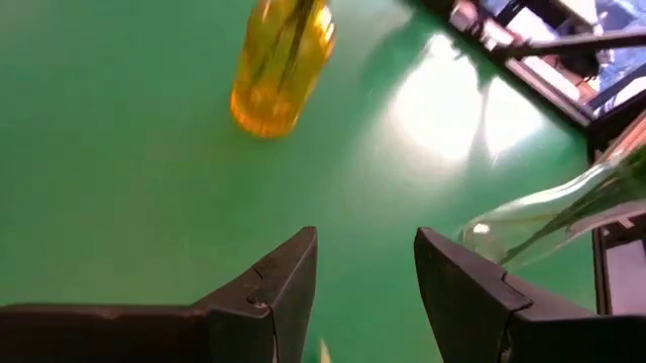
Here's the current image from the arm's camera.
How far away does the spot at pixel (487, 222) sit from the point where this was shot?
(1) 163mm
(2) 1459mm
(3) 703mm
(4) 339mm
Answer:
4
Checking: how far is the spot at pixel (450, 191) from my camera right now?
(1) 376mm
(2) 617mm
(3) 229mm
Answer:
1
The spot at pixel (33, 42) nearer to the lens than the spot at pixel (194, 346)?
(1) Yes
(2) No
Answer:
2
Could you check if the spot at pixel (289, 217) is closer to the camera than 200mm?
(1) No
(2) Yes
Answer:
1
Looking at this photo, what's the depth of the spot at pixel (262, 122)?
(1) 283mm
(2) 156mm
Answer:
1
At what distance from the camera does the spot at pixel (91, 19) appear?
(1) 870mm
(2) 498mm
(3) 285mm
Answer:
3
